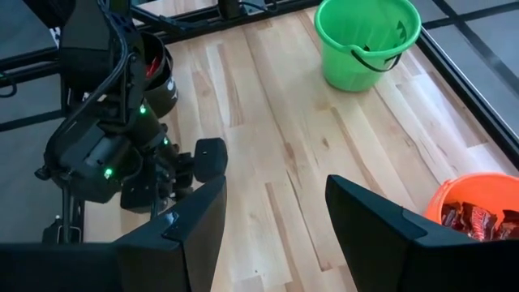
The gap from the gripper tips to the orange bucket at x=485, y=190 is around 36 centimetres.
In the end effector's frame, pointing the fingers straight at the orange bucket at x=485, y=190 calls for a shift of 28 centimetres right and 12 centimetres down.
